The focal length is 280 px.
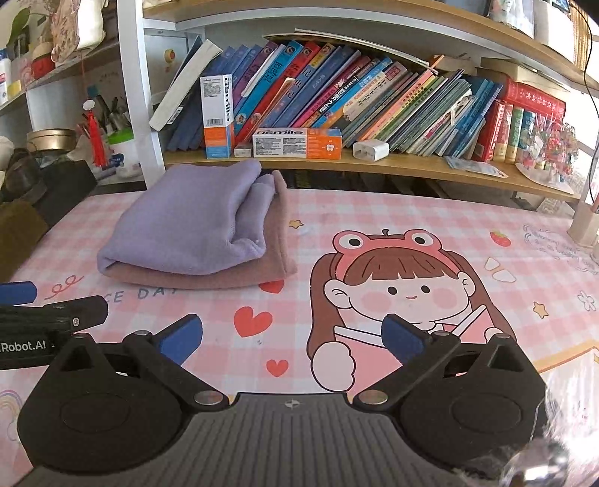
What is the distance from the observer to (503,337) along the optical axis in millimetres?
70

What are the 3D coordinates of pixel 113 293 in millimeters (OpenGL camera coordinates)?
(-190, -46, -254)

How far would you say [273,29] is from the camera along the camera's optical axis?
0.473 metres

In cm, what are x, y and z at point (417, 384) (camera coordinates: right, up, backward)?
(3.2, -3.4, -5.9)

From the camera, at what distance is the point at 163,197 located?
306 millimetres

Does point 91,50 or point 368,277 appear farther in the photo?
point 91,50

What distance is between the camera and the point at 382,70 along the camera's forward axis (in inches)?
15.18

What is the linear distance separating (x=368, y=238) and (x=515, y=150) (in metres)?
0.497

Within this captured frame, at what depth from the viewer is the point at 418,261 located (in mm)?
287

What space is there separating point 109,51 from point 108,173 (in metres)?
0.273

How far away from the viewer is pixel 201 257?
22.9cm

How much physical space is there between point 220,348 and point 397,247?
0.221 m

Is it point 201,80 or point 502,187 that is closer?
point 201,80

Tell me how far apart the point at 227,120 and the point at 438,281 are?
37.8 cm

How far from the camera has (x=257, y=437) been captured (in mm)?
44

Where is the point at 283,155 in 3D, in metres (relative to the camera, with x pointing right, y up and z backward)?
(-0.012, 0.152, -0.430)

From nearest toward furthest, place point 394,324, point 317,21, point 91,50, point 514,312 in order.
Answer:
point 394,324 < point 514,312 < point 91,50 < point 317,21

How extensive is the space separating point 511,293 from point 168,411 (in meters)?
0.333

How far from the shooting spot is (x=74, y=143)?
47.4 centimetres

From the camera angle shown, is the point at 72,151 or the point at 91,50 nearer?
the point at 91,50

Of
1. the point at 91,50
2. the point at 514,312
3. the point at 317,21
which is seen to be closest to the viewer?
the point at 514,312

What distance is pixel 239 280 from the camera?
25.2 cm

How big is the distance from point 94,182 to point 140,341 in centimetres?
58.8
